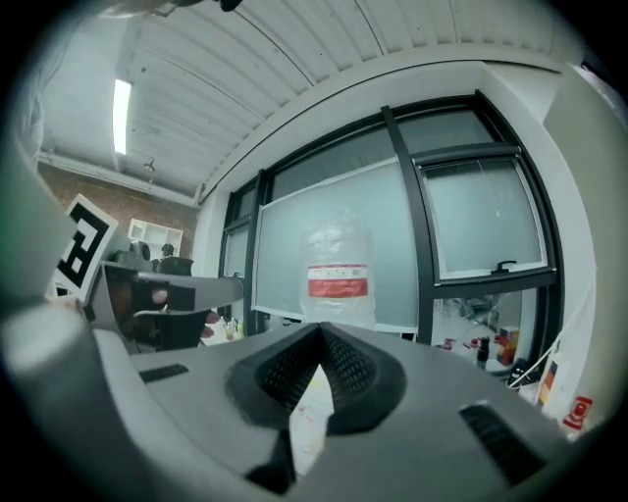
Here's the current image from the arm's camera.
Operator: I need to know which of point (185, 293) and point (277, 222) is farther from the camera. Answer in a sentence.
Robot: Point (277, 222) is further.
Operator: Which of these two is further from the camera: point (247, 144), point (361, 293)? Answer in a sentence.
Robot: That would be point (247, 144).
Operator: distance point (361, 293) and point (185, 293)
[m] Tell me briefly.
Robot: ~0.42 m
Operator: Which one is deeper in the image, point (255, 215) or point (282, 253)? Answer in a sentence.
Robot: Point (255, 215) is the farther one.
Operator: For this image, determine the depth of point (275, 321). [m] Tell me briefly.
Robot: 1.49 m or so.
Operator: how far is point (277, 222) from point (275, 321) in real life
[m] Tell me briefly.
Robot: Close to 1.08 m.
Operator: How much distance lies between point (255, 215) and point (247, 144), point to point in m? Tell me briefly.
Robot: About 0.94 m.
